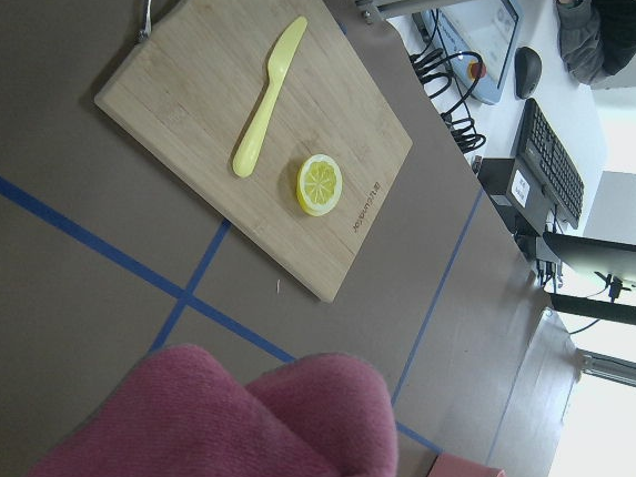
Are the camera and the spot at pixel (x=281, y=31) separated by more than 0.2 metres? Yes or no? Yes.
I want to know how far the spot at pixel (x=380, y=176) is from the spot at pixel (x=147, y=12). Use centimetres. My estimate is 32.4 centimetres.
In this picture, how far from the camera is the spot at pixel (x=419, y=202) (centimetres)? Depth: 72.0 centimetres.
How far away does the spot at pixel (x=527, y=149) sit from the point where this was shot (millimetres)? Approximately 1113 millimetres.
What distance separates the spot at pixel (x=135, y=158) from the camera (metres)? Roughly 0.415 metres.
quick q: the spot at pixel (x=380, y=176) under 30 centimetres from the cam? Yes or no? No.
